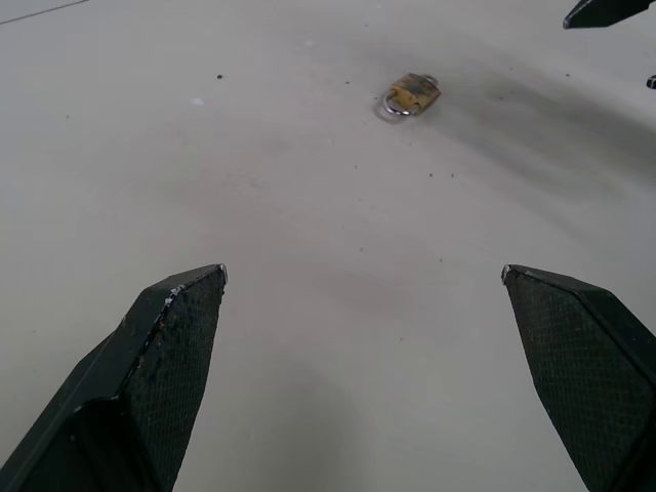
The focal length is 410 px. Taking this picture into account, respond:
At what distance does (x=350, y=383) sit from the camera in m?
0.12

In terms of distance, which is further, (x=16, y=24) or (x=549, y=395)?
(x=16, y=24)

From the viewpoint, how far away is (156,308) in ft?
0.23

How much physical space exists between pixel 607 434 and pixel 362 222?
116mm

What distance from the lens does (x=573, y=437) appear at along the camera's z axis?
72mm

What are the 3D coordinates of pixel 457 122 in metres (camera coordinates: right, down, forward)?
(0.073, -0.070, 0.226)

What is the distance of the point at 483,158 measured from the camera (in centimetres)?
21.3

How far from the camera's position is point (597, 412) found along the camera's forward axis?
0.07 m

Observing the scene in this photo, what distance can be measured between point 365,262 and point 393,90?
0.407ft

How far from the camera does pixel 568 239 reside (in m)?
0.19

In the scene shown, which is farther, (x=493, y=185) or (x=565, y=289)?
(x=493, y=185)

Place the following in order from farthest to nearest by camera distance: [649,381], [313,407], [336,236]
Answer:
[336,236]
[313,407]
[649,381]

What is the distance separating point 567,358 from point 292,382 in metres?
0.07

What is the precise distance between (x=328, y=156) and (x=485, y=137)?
0.10 m

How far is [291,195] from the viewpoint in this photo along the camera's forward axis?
0.557ft

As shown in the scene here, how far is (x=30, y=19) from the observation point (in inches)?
7.66

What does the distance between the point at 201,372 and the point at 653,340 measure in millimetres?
81

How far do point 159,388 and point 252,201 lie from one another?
0.349 ft

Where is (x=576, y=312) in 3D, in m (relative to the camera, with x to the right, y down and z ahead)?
(0.046, 0.012, 0.073)

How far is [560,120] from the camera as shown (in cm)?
25.2

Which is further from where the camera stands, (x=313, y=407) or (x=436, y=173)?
(x=436, y=173)

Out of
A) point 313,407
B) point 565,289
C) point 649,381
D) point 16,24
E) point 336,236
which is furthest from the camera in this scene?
point 16,24

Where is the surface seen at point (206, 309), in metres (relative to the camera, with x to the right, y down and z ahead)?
(-0.026, 0.013, 0.087)
